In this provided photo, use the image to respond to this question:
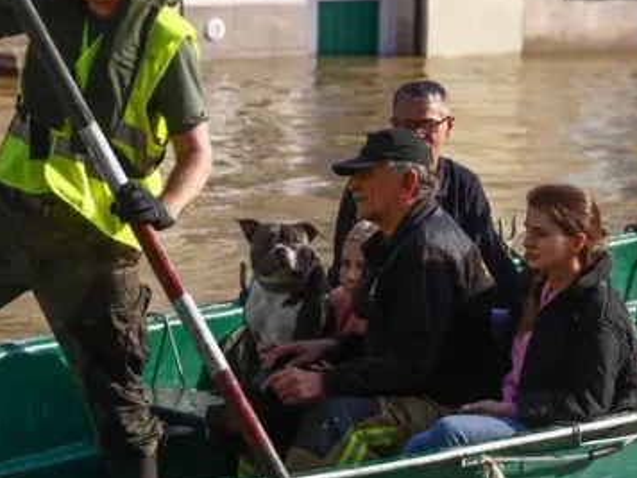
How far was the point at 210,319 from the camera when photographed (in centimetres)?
899

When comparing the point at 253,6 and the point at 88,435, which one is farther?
the point at 253,6

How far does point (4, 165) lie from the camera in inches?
289

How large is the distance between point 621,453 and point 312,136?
367 inches

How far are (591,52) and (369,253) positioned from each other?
49.8 feet

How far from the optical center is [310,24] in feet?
71.0

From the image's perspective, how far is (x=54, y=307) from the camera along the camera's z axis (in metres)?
7.42

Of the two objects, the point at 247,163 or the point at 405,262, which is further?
the point at 247,163

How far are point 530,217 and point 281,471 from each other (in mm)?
1234

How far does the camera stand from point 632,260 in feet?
33.7

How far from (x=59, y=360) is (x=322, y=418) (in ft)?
3.85

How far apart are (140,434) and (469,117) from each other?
1102 centimetres

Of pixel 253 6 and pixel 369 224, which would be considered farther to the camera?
pixel 253 6

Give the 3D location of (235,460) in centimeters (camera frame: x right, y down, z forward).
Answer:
(-28, 75, 838)

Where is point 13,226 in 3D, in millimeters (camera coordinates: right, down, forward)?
(-895, -37, 7317)

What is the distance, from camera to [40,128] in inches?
288

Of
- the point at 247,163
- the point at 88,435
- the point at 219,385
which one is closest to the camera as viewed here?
the point at 219,385

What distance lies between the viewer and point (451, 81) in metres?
20.3

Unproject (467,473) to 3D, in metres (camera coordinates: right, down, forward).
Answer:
(0.46, 0.71, 7.61)

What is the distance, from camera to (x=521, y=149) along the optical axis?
16.9 metres

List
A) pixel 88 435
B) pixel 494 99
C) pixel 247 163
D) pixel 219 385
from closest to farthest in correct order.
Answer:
1. pixel 219 385
2. pixel 88 435
3. pixel 247 163
4. pixel 494 99

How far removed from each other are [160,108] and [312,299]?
4.16 ft

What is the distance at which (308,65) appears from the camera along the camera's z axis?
2118cm
